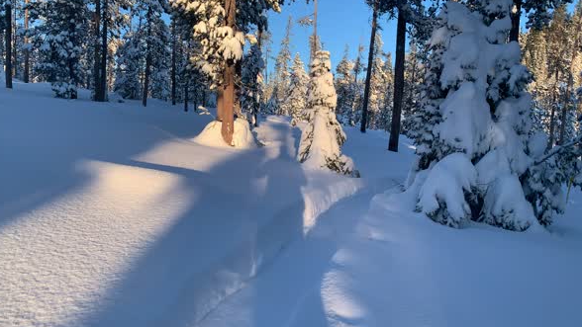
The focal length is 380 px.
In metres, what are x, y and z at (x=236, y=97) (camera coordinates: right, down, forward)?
(-2.30, -2.77, 15.98)

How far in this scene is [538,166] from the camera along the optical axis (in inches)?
370

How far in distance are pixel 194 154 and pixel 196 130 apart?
6.71 metres

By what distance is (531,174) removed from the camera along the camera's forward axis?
30.1 ft

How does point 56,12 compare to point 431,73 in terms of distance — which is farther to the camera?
point 56,12

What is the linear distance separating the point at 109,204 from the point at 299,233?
3.28m

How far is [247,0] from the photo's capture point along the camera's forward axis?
15.1 meters

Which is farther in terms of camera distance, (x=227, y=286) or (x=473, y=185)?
(x=473, y=185)

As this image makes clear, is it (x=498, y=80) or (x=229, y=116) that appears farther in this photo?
(x=229, y=116)

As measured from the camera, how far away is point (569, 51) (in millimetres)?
40044

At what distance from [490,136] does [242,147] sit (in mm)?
8129

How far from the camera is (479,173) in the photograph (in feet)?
29.1

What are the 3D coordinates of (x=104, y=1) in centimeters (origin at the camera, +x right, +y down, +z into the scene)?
(-1297, -1128, 2654)

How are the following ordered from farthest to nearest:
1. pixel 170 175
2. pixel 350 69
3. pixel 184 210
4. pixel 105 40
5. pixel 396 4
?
pixel 350 69, pixel 105 40, pixel 396 4, pixel 170 175, pixel 184 210

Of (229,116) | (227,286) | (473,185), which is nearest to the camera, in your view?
(227,286)

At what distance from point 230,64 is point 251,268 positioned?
979 cm

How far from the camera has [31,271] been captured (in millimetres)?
3495

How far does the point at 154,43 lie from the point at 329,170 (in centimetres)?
2761

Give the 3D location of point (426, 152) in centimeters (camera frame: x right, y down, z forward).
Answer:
(349, -28, 989)

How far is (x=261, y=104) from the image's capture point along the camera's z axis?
5832cm

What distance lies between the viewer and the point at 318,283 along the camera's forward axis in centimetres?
496

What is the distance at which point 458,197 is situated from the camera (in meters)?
8.03

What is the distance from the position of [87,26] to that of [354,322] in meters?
31.9
